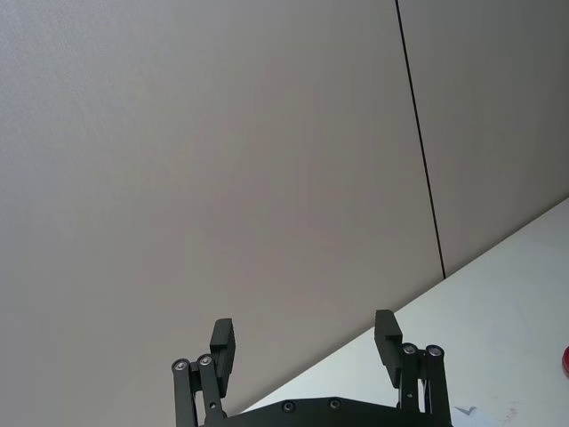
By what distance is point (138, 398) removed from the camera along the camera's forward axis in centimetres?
38.7

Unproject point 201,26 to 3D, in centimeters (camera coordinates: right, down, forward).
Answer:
(-8.3, -19.0, 34.9)

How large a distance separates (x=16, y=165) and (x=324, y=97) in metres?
0.323

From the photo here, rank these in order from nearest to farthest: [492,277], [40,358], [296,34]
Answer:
[40,358] < [296,34] < [492,277]

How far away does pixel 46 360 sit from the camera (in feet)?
1.124

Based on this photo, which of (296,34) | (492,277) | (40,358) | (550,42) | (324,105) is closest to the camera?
(40,358)

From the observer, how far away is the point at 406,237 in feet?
1.700

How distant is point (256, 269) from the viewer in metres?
0.422

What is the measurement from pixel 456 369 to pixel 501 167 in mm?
384

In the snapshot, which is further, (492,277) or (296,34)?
(492,277)

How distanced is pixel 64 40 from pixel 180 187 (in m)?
0.162

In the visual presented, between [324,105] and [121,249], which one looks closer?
[121,249]

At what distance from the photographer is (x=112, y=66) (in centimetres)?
32.2

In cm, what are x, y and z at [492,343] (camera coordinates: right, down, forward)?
(22.8, 14.0, 37.7)

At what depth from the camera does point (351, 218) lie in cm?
46.9

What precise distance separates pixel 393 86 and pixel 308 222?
0.214 meters

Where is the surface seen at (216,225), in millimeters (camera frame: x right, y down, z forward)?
(-75, 12, 392)

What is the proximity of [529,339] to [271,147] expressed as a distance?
13.94 inches

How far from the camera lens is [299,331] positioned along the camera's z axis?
1.523 ft

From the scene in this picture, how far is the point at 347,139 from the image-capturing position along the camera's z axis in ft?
1.459

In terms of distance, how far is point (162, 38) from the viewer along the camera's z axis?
1.102 feet

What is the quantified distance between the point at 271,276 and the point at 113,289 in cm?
17.7

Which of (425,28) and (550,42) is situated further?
(550,42)
